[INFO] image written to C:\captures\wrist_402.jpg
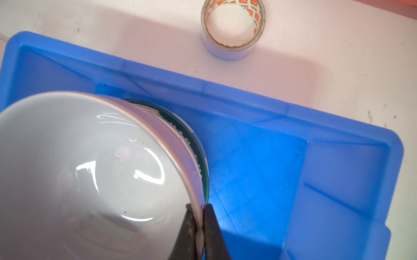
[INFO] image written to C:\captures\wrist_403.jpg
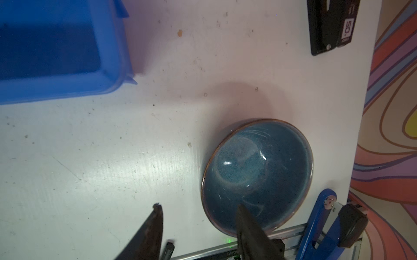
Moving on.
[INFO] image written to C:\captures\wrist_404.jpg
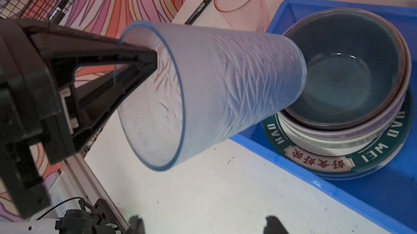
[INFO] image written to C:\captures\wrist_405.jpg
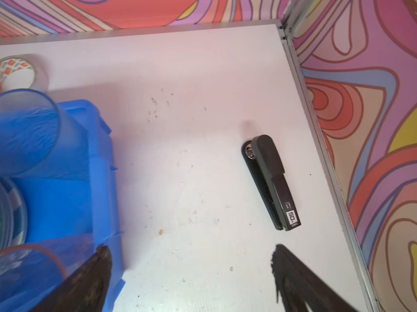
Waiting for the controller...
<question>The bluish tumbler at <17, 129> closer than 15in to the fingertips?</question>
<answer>Yes.</answer>
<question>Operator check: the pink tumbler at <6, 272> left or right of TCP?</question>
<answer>left</answer>
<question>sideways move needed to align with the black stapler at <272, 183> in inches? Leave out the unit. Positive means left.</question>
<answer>-5.0</answer>
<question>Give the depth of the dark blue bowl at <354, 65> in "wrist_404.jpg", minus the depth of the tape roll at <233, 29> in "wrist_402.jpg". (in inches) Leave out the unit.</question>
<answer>4.2</answer>
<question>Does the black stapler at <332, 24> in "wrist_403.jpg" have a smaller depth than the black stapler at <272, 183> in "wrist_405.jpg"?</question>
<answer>Yes.</answer>
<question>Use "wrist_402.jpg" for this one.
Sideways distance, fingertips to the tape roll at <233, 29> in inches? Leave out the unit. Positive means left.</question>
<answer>-2.2</answer>
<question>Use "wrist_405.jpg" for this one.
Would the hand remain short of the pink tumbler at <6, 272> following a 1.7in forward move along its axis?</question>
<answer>No.</answer>
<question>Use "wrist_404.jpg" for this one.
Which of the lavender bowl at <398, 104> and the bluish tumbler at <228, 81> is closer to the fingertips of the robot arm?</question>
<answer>bluish tumbler</answer>
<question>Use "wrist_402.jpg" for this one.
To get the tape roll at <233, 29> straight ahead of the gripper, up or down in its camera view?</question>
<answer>up</answer>
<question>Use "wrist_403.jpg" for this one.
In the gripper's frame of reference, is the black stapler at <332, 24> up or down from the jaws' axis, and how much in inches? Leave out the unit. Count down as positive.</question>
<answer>-4.6</answer>
